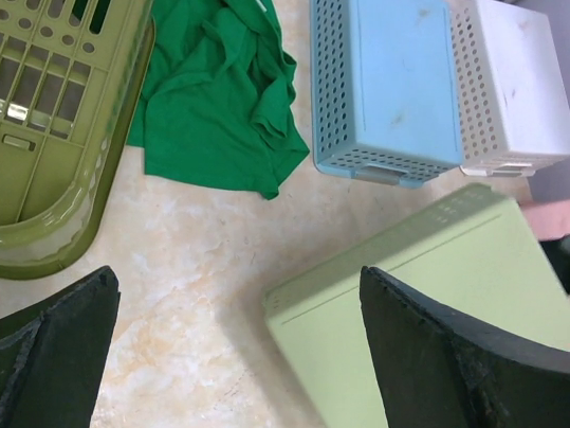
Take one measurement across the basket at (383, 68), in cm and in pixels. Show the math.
Actual size ≈ 21.2 cm
Opposite edges: (312, 80), (455, 76)
Apparent size = √((455 − 312)² + (80 − 76)²) = 143 px
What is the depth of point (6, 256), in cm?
33.8
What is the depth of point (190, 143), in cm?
50.7
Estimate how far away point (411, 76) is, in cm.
56.8
